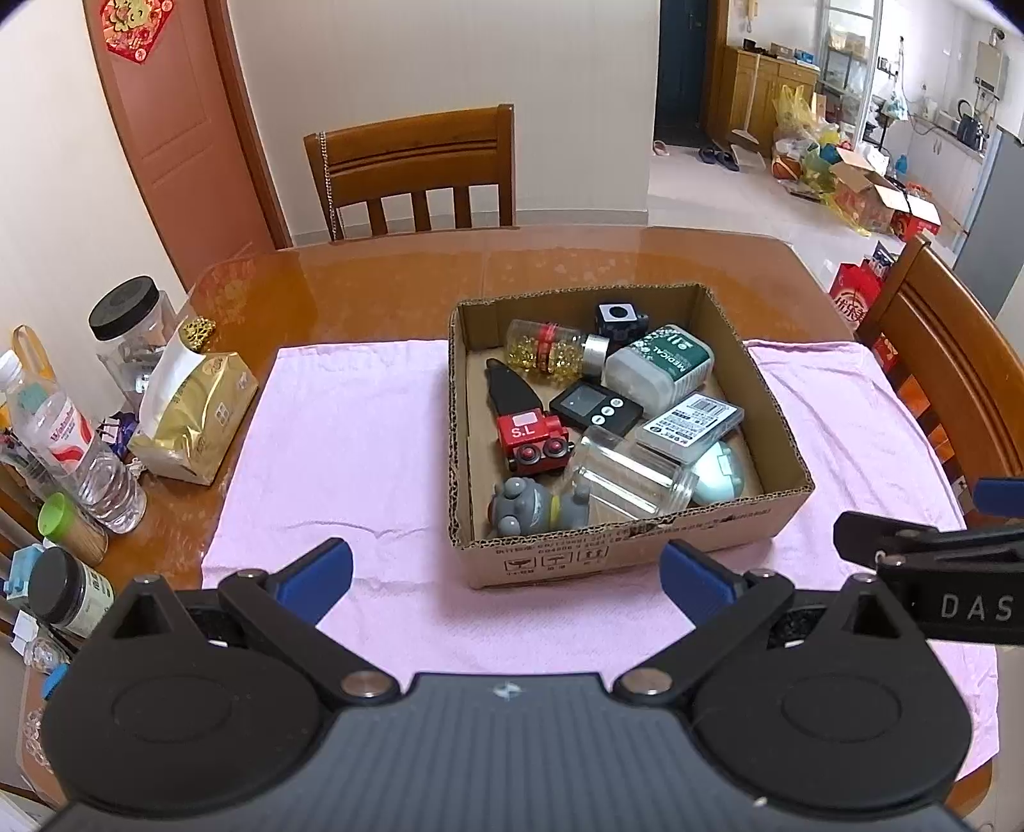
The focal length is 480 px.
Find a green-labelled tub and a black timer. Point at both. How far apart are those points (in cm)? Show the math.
Green-labelled tub: at (660, 367), depth ~ 38.0 cm
Black timer: at (596, 409), depth ~ 39.7 cm
Gap across the image ~ 6.2 cm
Depth gap = 39.7 - 38.0 = 1.7 cm
Total distance = sqrt(gap across the image**2 + depth gap**2) = sqrt(6.2**2 + 1.7**2) = 6.4 cm
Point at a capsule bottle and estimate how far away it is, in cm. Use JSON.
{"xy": [554, 345], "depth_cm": 41.1}
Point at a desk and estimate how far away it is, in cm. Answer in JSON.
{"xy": [384, 287], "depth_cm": 57.2}
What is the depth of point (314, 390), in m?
0.466
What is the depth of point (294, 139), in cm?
172.6
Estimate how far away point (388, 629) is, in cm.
31.6
